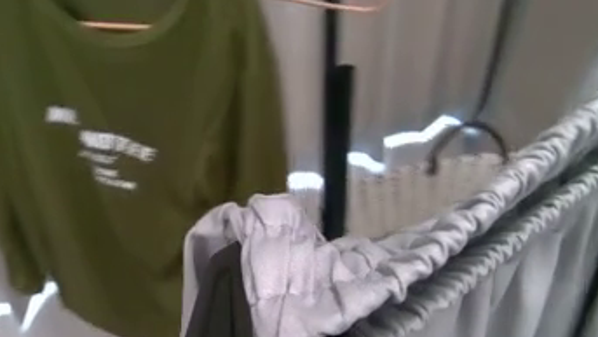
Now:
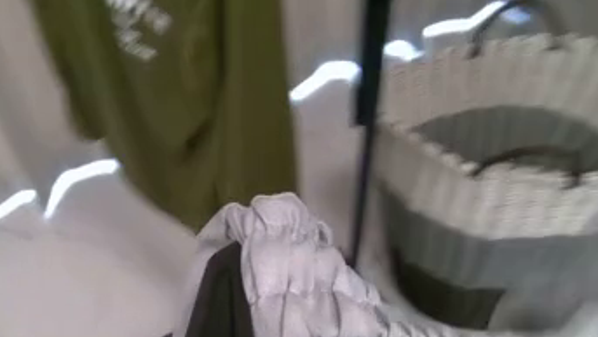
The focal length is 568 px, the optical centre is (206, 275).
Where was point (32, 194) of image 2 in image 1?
[7, 308]
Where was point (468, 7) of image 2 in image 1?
[422, 119]
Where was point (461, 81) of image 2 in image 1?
[422, 197]
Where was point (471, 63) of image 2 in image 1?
[430, 181]
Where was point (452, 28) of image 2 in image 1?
[410, 140]
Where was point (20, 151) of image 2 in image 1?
out of view
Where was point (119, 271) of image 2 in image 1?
out of view
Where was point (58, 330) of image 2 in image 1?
out of view
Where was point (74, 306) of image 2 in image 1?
out of view
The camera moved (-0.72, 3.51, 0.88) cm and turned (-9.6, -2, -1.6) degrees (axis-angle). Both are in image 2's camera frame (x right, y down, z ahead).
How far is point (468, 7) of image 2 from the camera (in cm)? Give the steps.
Same point in image 1: (422, 119)
Lens distortion: small
With the camera's turn undone = (422, 119) rotated by (9.6, 2, 1.6) degrees = (466, 14)
Shift in y = 14 − 7 = 7 px, too small to triangulate
Estimated depth ≈ 168.9 cm
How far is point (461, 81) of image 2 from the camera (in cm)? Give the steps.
Same point in image 1: (422, 197)
Lens distortion: small
With the camera's turn undone = (422, 197) rotated by (9.6, 2, 1.6) degrees = (457, 102)
Shift in y = 102 − 81 = 21 px
Pixels from centre = 102 − 275 = -173 px
Depth = (focal length × move down − pixels from centre × move ahead) / shift = (568 × 3.51 − (-173) × 0.88) / 21 = (1993.68 − (-152.24)) / 21 = 2145.92 / 21 = 102.2 cm
